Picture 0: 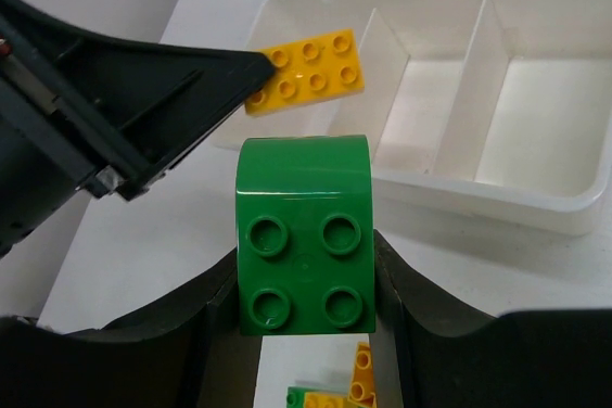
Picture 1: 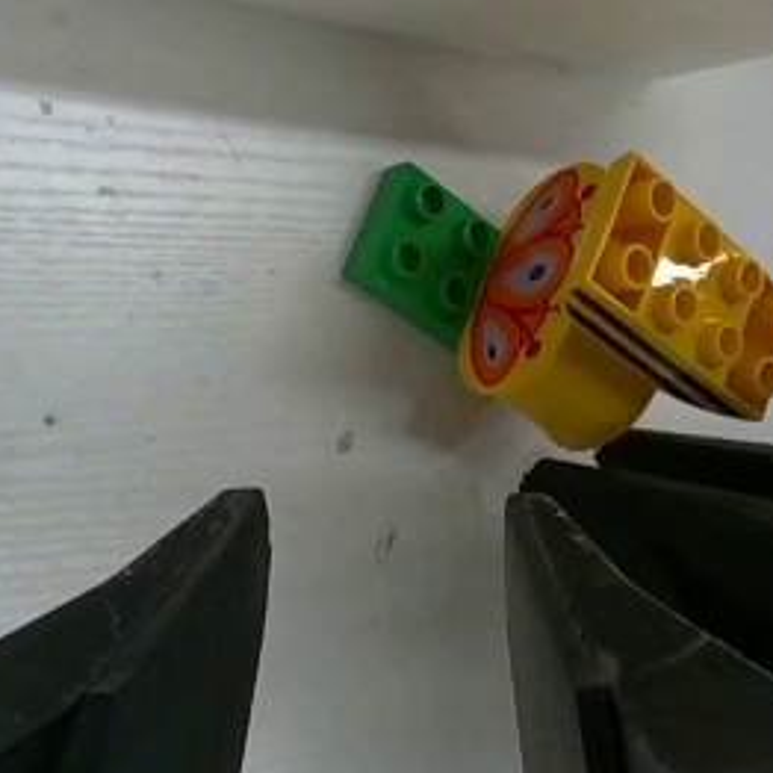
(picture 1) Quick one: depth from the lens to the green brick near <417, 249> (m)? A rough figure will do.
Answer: About 0.27 m.
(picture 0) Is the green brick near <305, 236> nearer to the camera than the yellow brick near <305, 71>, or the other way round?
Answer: The green brick.
